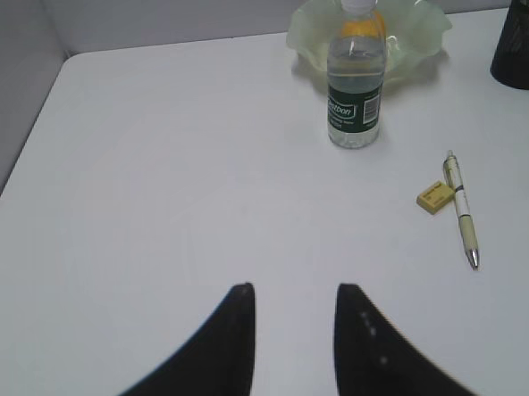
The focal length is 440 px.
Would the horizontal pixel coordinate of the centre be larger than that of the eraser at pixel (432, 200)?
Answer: No
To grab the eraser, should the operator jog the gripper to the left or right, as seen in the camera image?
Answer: Right
